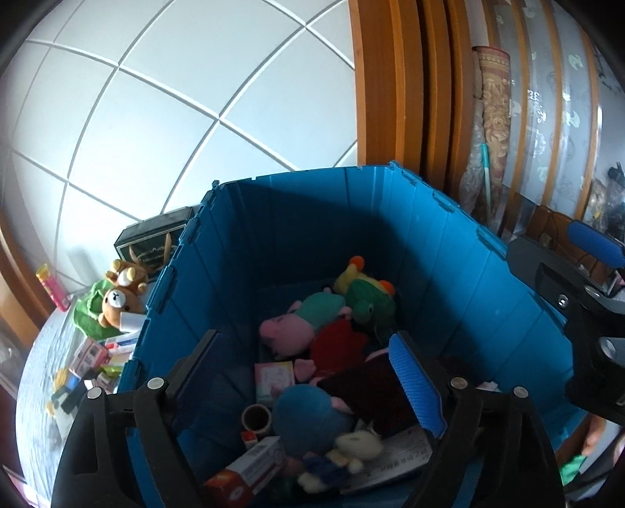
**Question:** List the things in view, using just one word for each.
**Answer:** Bin, plushies, boxes, gripper, tiles, wood

**Question:** Work out how far the blue crate seen at (449,250) is from the camera's viewpoint. Answer in a sentence.
**Answer:** The camera is 0.318 m from the blue crate seen at (449,250).

**Question:** What is the true 3D distance from the spot at pixel (200,313) to the point seen at (353,449)? Tell me briefly.
**Answer:** Close to 0.242 m.

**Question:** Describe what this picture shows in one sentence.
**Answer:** A black gripper with blue pads reaches over a blue bin holding colorful plush toys and small boxes, with more items on a surface to the left and a tiled wall behind.

**Question:** Judging from the image, how far is the blue crate seen at (449,250) from the spot at pixel (479,167)? Tell me briefly.
**Answer:** I get 0.806 m.

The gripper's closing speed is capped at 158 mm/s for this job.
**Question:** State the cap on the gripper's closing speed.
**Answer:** 158 mm/s

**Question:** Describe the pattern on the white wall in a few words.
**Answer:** Grid of square tiles

